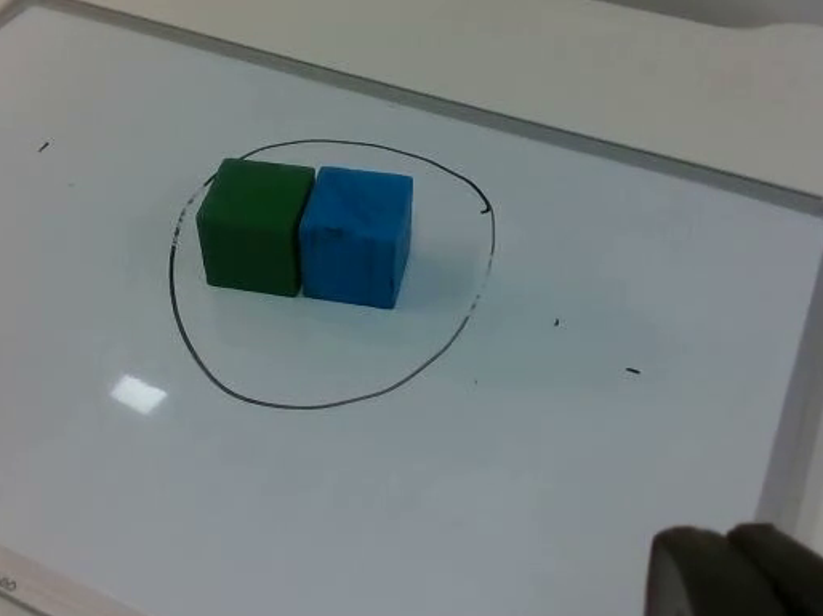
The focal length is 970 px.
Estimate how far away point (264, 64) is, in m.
0.657
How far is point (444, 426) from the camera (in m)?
0.451
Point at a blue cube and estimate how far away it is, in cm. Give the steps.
Pixel: (357, 216)
Edge pixels: (347, 300), (361, 172)
Size in pixels = √((361 - 347)² + (300 - 172)²) = 129 px
Actual size ≈ 6.5 cm
Distance = focal length · actual size / size in pixels = 970 · 6.5 / 129 = 48.9 cm
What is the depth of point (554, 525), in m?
0.415
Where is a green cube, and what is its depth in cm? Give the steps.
Pixel: (250, 212)
Edge pixels: (244, 288), (259, 161)
Size in pixels = √((259 - 244)² + (288 - 161)²) = 128 px
Actual size ≈ 6.6 cm
Distance = focal length · actual size / size in pixels = 970 · 6.6 / 128 = 50.0 cm
